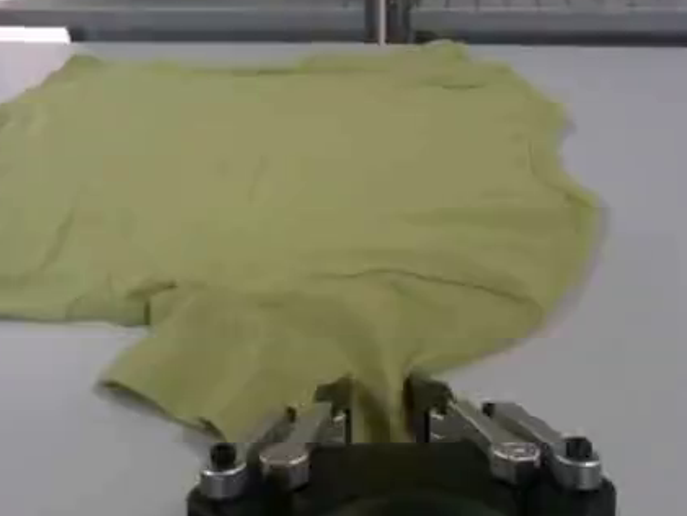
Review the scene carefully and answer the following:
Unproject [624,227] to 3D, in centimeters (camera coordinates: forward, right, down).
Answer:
(31.0, 16.5, -1.8)

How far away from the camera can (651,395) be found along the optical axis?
0.725ft

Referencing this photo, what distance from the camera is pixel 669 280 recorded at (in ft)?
0.892

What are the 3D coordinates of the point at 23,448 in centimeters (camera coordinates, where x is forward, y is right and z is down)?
(22.6, -13.2, 7.9)

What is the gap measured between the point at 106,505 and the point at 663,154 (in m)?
0.391

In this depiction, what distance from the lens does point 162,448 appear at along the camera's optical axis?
221mm

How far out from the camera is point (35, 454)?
0.732ft

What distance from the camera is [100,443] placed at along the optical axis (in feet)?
0.738

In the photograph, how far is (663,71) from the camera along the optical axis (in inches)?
19.02

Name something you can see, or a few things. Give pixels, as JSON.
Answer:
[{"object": "fabric", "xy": [284, 185]}]

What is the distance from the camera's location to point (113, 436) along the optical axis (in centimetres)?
22.7

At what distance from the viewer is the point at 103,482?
21.1 cm

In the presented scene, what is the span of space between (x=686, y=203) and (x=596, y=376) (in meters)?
0.160
